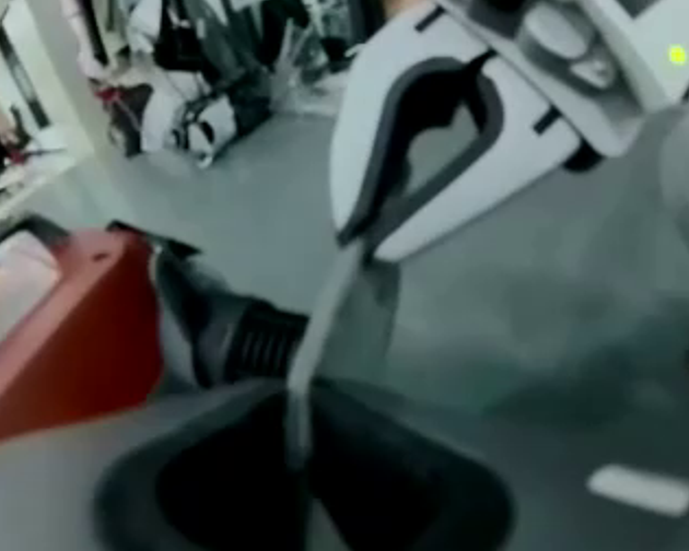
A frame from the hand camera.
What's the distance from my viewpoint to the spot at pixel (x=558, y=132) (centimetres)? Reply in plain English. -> In camera coordinates, the spot at pixel (x=558, y=132) has a depth of 11.7 centimetres.
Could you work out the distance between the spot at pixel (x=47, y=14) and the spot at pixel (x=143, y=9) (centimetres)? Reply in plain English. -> The distance from the spot at pixel (x=47, y=14) to the spot at pixel (x=143, y=9) is 132.0 centimetres.
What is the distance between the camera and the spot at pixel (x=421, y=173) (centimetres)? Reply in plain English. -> The range from the camera to the spot at pixel (x=421, y=173) is 95.3 centimetres.
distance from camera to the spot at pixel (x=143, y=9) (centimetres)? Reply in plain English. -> Along the camera's viewing axis, the spot at pixel (x=143, y=9) is 114.9 centimetres out.
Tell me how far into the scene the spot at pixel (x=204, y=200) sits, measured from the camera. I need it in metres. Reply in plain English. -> From the viewpoint of this photo, the spot at pixel (x=204, y=200) is 1.090 metres away.
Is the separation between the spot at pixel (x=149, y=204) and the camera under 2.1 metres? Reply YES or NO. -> YES
